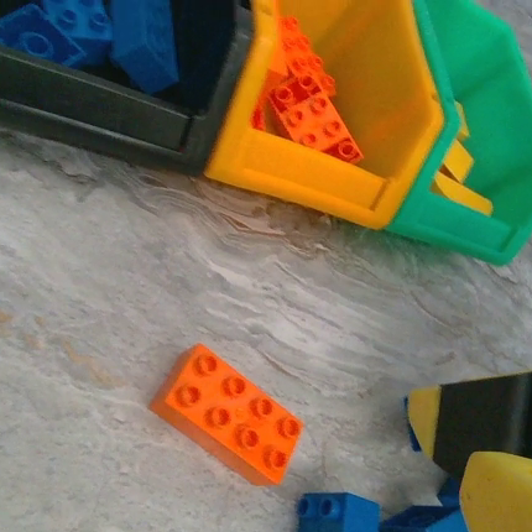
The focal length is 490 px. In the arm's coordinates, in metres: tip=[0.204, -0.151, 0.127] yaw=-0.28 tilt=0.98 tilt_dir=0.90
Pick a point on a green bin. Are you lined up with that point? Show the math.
Green bin: pixel (497, 149)
Spot straight below the gripper: (71, 498)
Offset right in the image ≈ 0.263 m
Offset up in the image ≈ 0.239 m
Image right, in the arm's axes = (cos(yaw), sin(yaw)) = (cos(-0.28), sin(-0.28)) = (0.961, -0.276)
Image up, in the arm's axes = (-sin(yaw), cos(yaw)) = (0.276, 0.961)
Move = offset right × image right + offset up × image up = 0.263 × (0.961, -0.276) + 0.239 × (0.276, 0.961) = (0.319, 0.157) m
Target = tip + move = (0.204, -0.151) + (0.319, 0.157) = (0.523, 0.006) m
Distance to move = √(0.319² + 0.157²) = 0.356 m
Lined up (within 0.02 m)? 0.356 ≥ 0.02, so no
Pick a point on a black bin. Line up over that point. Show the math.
Black bin: pixel (58, 87)
Spot straight below the gripper: (71, 498)
Offset right in the image ≈ -0.037 m
Offset up in the image ≈ 0.154 m
Image right, in the arm's axes = (cos(yaw), sin(yaw)) = (cos(-0.28), sin(-0.28)) = (0.961, -0.276)
Image up, in the arm's axes = (-sin(yaw), cos(yaw)) = (0.276, 0.961)
Move = offset right × image right + offset up × image up = -0.037 × (0.961, -0.276) + 0.154 × (0.276, 0.961) = (0.007, 0.158) m
Target = tip + move = (0.204, -0.151) + (0.007, 0.158) = (0.211, 0.007) m
Distance to move = √(0.007² + 0.158²) = 0.158 m
Already lined up (within 0.02 m)? 0.158 ≥ 0.02, so no
